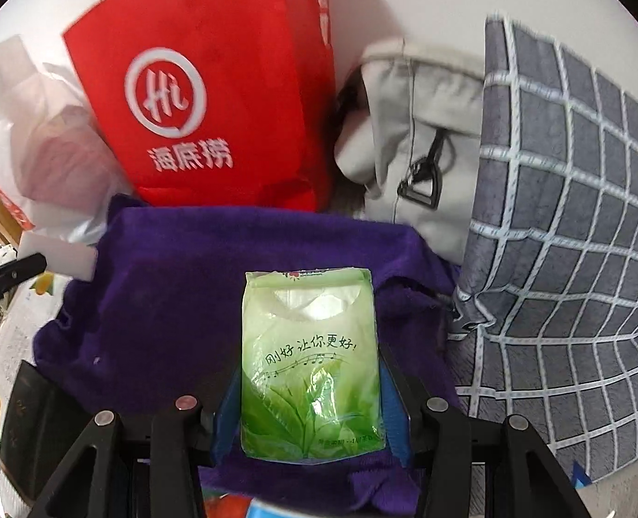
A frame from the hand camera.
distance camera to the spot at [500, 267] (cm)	14.4
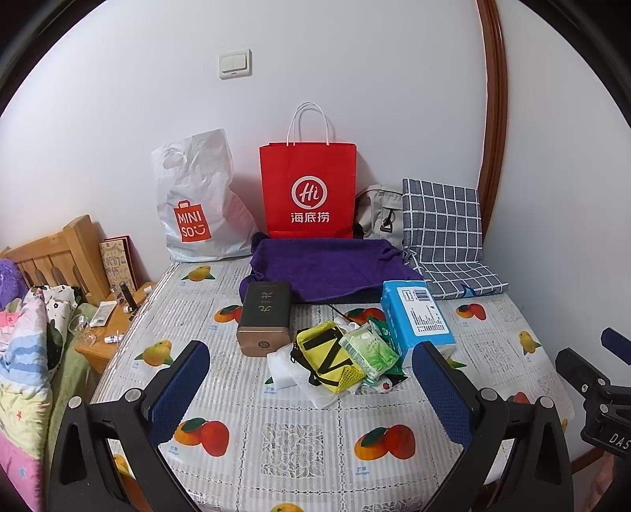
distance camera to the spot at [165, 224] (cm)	53.0
